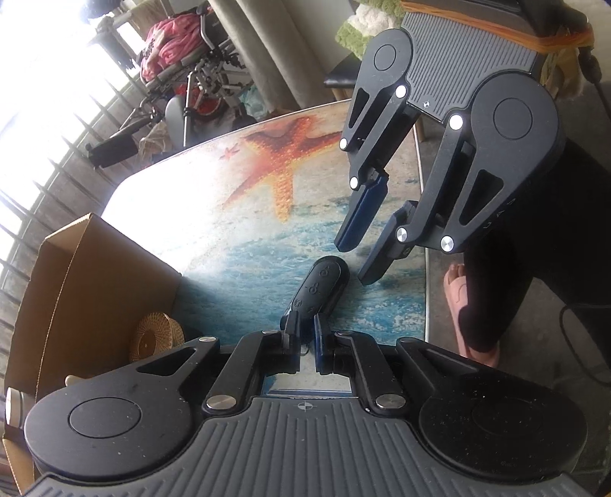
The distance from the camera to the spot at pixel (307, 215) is 0.230m.
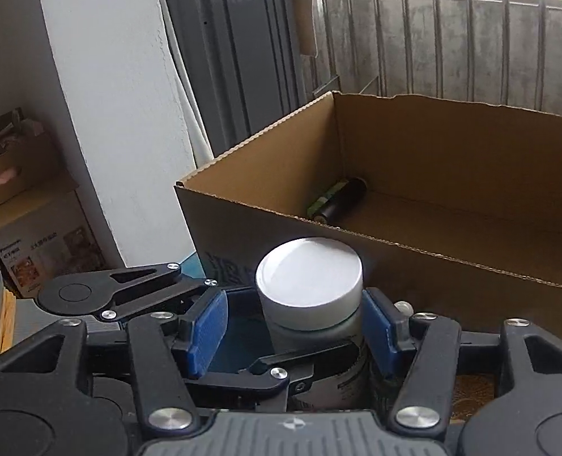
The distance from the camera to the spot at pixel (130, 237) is 0.986m.
